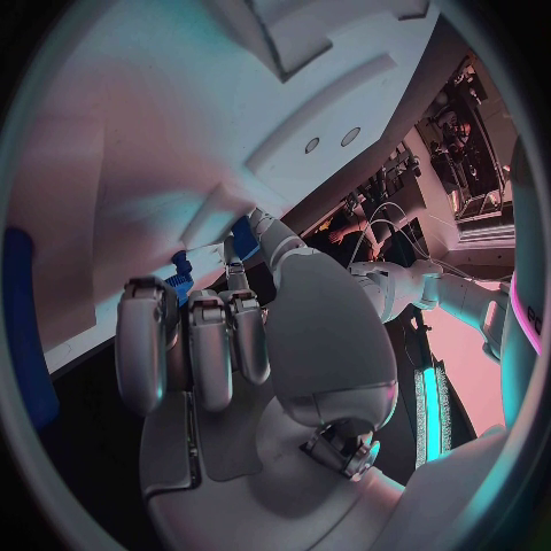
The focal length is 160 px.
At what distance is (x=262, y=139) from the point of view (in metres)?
0.073

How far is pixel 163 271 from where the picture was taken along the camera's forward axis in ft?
0.399

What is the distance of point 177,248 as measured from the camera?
0.111 meters

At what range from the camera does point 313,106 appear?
0.063m

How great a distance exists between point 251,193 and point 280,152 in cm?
3.8

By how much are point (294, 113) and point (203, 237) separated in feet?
0.298

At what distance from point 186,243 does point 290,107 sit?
98 mm

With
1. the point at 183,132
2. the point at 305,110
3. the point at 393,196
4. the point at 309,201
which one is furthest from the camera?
the point at 393,196

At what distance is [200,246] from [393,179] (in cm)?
159.1

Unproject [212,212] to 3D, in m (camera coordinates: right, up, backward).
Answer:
(-0.038, 0.032, -0.093)

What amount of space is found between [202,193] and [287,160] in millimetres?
57

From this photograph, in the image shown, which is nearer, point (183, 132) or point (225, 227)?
point (183, 132)

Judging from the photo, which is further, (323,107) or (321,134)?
(321,134)

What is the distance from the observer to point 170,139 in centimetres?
4.1

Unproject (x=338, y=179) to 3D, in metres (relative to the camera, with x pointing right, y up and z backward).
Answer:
(0.125, 0.143, -0.253)

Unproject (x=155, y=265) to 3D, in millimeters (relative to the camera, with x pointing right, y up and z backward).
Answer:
(-92, 6, -103)

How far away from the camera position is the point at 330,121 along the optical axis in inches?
2.89

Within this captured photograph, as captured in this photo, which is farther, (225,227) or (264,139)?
(225,227)

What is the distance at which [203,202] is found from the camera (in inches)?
3.45

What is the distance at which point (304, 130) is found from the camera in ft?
0.238

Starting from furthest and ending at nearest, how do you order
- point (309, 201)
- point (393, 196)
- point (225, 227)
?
point (393, 196)
point (309, 201)
point (225, 227)

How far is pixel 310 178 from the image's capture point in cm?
14.9
